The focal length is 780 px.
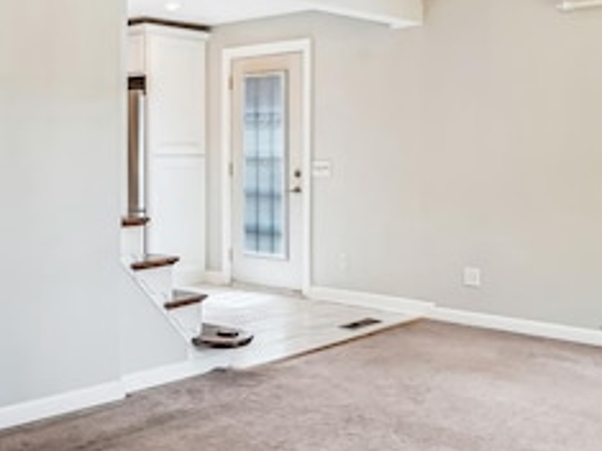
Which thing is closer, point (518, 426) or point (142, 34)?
point (518, 426)

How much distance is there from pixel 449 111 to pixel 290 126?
5.66 ft

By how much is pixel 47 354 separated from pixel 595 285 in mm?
3479

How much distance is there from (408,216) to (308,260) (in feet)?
3.88

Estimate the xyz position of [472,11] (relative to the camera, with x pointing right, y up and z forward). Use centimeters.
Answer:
(131, 162, 575)

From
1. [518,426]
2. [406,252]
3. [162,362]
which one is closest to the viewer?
[518,426]

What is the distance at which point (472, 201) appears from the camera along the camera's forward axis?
231 inches

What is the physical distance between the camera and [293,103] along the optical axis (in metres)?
7.10

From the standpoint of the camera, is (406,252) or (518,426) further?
(406,252)

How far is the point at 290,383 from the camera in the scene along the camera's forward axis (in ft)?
14.8

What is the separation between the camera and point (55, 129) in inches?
155

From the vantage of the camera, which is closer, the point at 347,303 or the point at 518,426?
the point at 518,426

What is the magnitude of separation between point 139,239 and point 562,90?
9.90 ft

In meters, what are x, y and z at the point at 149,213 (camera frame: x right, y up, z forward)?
(-1.40, 0.13, 7.46)

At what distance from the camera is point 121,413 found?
4.04 metres

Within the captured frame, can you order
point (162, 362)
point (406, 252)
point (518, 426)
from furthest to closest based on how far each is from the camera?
1. point (406, 252)
2. point (162, 362)
3. point (518, 426)

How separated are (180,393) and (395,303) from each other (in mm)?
2531

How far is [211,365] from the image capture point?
15.8ft

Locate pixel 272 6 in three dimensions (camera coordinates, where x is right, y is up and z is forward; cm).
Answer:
(-22, 185, 648)

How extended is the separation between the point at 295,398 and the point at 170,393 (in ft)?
2.27

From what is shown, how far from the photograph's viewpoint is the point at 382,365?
4.86 m

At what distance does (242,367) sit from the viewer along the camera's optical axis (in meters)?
4.82

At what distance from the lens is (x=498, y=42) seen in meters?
5.60
